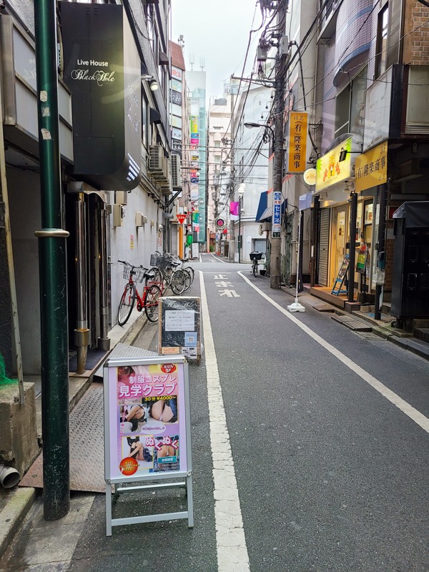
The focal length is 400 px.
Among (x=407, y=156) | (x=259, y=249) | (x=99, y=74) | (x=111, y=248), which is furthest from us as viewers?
(x=259, y=249)

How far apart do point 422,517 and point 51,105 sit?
384 cm

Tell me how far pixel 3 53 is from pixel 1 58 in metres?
0.05

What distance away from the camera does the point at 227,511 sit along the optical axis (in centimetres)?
296

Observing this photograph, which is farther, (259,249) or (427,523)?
(259,249)

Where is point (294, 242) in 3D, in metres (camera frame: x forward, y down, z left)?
(18.00, -1.98, -3.58)

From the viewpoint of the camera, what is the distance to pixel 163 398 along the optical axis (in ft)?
9.20

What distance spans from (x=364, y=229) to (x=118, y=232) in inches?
296

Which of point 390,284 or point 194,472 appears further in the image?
point 390,284

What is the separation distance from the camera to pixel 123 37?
483 cm

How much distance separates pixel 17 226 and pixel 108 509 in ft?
12.4

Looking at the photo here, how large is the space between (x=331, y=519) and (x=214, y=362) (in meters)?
3.94

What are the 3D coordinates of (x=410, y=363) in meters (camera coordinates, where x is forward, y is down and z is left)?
(6.77, 1.31, -3.32)

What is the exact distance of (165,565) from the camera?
244 cm

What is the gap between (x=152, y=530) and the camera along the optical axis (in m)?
2.77

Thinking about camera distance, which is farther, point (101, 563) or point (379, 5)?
point (379, 5)

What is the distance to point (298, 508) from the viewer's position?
299cm

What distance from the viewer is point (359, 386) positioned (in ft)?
18.3

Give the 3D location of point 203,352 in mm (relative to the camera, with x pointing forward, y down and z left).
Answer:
(7242, 1209, 200)

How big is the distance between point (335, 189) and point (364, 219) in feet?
5.98

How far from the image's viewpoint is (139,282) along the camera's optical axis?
1021 centimetres

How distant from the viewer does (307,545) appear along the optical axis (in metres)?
2.61

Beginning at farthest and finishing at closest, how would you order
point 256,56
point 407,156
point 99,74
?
point 256,56 → point 407,156 → point 99,74
